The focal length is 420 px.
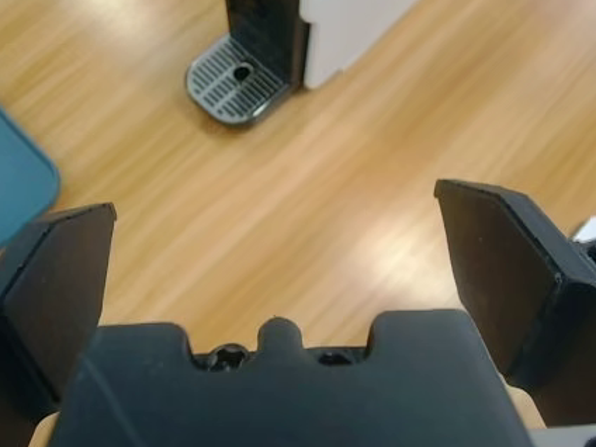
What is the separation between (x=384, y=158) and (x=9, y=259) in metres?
0.360

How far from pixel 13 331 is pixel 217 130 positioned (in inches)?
13.78

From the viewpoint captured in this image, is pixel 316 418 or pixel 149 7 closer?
pixel 316 418

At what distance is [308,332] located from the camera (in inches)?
14.06

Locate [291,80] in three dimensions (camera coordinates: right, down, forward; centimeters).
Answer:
(-0.6, -13.3, 39.3)

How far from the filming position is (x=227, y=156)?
0.399 metres

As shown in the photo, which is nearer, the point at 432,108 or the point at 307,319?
the point at 307,319

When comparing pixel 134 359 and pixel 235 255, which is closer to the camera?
pixel 134 359

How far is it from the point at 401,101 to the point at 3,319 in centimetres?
41.0

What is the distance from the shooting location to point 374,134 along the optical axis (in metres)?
0.414

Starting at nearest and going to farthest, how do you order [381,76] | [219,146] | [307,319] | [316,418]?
1. [316,418]
2. [307,319]
3. [219,146]
4. [381,76]

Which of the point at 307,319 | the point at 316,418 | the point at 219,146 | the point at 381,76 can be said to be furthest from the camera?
the point at 381,76

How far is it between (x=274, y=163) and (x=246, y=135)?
40mm

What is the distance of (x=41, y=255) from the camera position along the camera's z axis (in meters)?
0.087

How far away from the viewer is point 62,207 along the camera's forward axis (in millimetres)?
376

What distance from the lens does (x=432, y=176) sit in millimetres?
404

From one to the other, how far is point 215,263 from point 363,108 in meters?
0.211

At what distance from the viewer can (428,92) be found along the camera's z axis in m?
0.430

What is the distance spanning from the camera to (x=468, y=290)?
111mm

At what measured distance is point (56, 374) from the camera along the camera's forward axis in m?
0.088

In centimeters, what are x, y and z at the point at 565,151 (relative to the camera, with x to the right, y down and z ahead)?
(26.3, -7.1, 41.9)

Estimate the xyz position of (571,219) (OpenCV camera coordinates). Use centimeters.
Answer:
(25.5, -0.3, 39.8)

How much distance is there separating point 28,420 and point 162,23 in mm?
444
